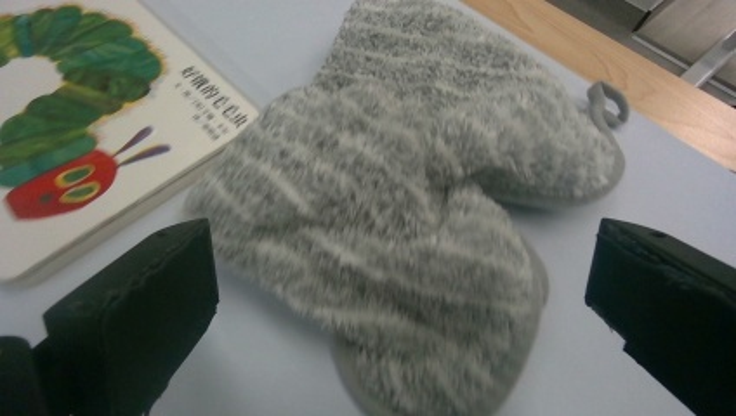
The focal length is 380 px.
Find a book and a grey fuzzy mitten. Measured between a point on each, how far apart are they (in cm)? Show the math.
Book: at (124, 113), depth: about 18.5 cm
Grey fuzzy mitten: at (545, 158), depth: about 17.3 cm
Offset in the image plane: about 20.4 cm
Depth offset = 18.5 - 17.3 = 1.2 cm
Distance = sqrt(offset in the image plane^2 + depth offset^2) = sqrt(20.4^2 + 1.2^2) = 20.4 cm
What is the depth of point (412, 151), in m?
0.165
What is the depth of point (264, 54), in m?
0.230
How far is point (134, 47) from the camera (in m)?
0.207
